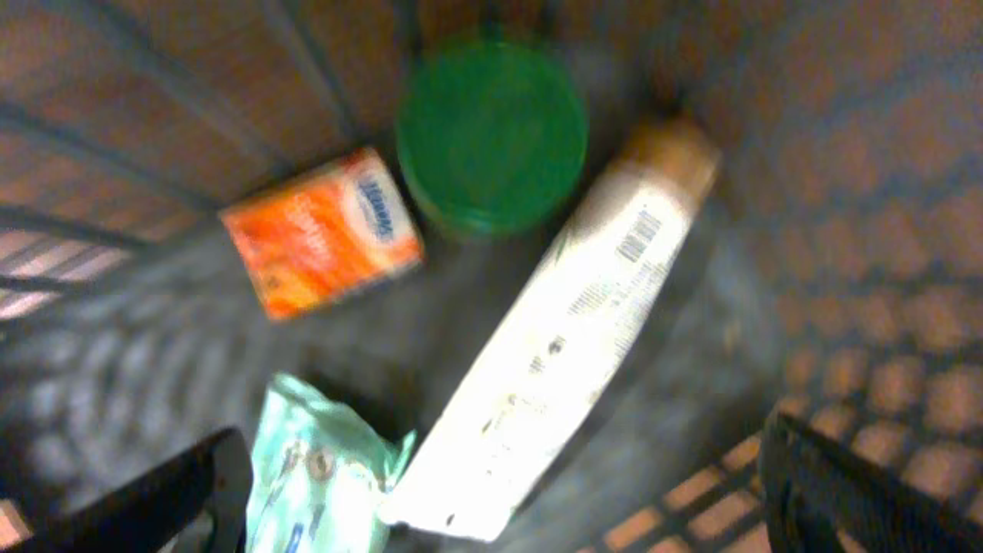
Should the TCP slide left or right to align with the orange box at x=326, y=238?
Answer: Relative to the gripper, the orange box at x=326, y=238 is on the left.
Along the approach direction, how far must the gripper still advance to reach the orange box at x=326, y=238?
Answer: Counting only the direction the gripper points, the orange box at x=326, y=238 is ahead of the jaw tips by 5.2 inches.
